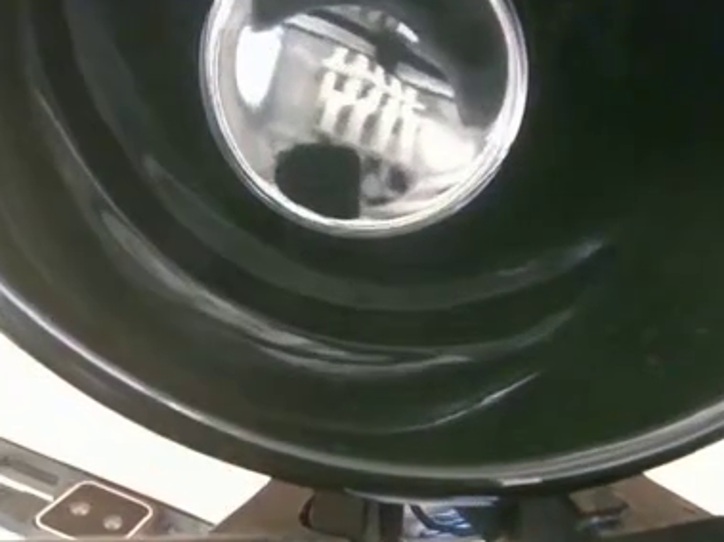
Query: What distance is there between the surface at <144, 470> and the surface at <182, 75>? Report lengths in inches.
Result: As the crow flies, the surface at <144, 470> to the surface at <182, 75> is 9.5 inches.
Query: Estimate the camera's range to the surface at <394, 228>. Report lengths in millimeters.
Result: The surface at <394, 228> sits 165 millimeters from the camera.
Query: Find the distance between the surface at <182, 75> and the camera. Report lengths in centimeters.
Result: In this image, the depth of the surface at <182, 75> is roughly 15.5 centimeters.
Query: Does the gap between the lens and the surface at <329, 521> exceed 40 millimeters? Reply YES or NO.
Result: YES.
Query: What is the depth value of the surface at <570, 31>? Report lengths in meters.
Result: The z-distance from the camera to the surface at <570, 31> is 0.156 meters.
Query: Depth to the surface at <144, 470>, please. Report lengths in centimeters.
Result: In this image, the depth of the surface at <144, 470> is roughly 32.6 centimeters.
